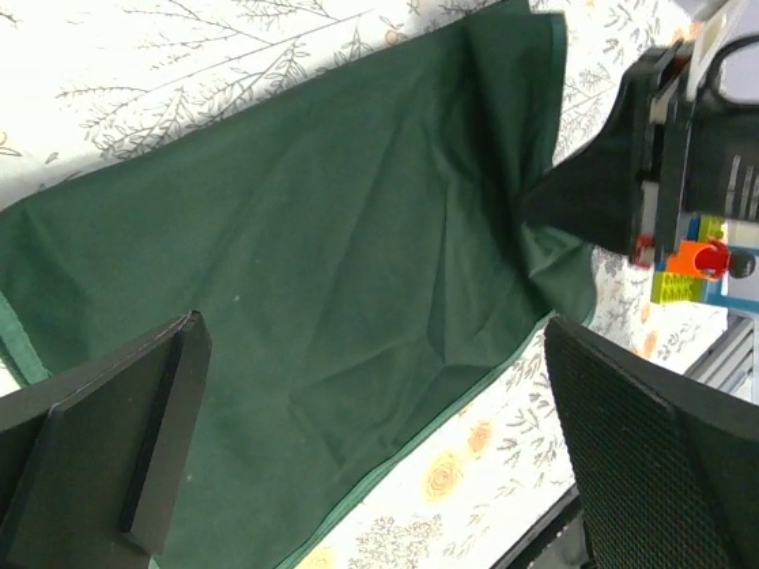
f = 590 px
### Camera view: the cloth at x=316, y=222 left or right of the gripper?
left

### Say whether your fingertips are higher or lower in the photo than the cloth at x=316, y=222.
lower

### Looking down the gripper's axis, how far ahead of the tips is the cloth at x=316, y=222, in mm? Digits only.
130

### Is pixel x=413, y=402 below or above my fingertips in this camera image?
below

